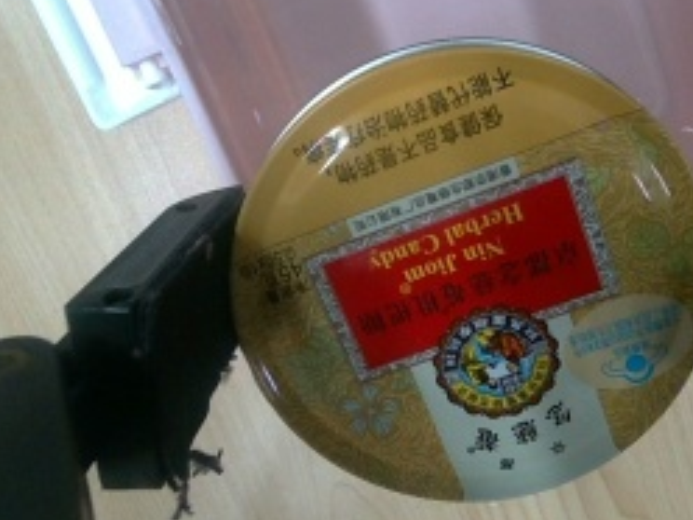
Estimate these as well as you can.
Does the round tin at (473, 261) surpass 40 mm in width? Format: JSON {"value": true}
